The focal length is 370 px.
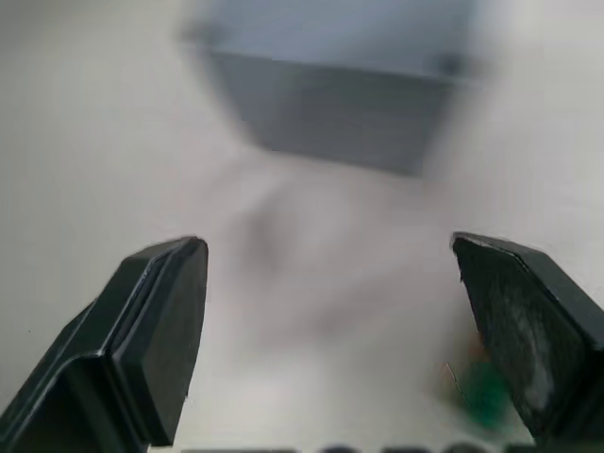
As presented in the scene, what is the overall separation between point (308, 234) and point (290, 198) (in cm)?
1.7

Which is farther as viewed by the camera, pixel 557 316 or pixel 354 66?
pixel 354 66

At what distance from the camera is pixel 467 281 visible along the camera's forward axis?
0.10 meters

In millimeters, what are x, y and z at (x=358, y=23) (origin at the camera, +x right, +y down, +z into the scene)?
(15, -53, 98)

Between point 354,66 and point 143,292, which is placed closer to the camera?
point 143,292

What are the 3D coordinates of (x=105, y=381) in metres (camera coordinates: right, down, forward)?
(-0.031, 0.025, 0.057)

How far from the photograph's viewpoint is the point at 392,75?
9.7 centimetres

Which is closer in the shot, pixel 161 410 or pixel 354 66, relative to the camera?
pixel 161 410

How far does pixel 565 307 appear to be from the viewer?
0.06 metres

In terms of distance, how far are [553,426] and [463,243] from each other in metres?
0.04

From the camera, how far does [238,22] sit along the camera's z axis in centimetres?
10.7

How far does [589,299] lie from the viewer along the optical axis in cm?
6.3

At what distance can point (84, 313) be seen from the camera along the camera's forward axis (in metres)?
0.06

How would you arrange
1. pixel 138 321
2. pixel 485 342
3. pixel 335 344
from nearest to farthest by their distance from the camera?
pixel 138 321 → pixel 485 342 → pixel 335 344

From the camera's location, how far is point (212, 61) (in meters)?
0.11

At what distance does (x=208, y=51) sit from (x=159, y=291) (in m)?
0.07

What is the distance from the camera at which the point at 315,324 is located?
13.1 cm

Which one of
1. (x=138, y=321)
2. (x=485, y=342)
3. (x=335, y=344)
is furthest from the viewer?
(x=335, y=344)

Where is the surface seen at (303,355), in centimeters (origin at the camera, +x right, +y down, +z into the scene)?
(0.0, 4.6, 12.7)

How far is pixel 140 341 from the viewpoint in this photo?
59 millimetres

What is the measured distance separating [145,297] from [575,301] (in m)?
0.07

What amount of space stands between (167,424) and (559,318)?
7.1 centimetres
